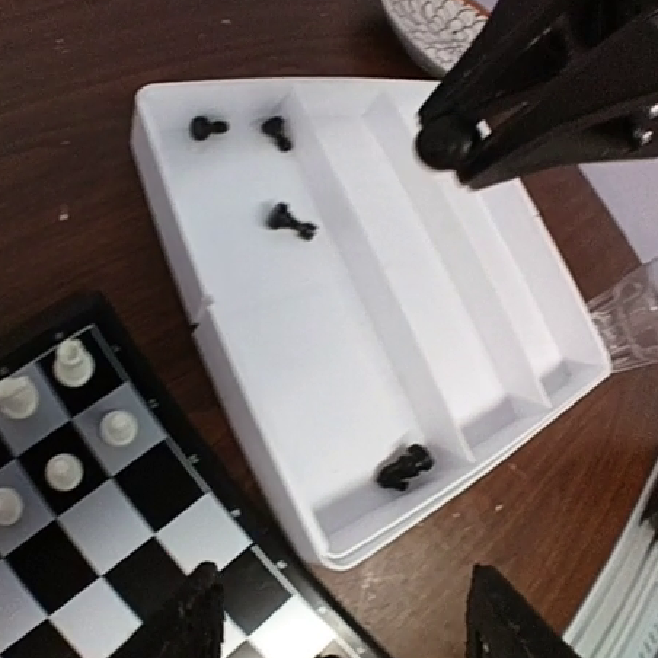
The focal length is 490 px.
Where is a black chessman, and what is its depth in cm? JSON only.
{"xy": [395, 475], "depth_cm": 26.2}
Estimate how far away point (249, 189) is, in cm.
28.9
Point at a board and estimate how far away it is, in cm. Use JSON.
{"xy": [61, 584], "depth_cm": 16.7}
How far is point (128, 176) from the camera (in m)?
0.26
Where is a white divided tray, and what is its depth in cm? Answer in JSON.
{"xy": [431, 325], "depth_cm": 31.7}
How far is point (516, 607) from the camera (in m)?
0.07
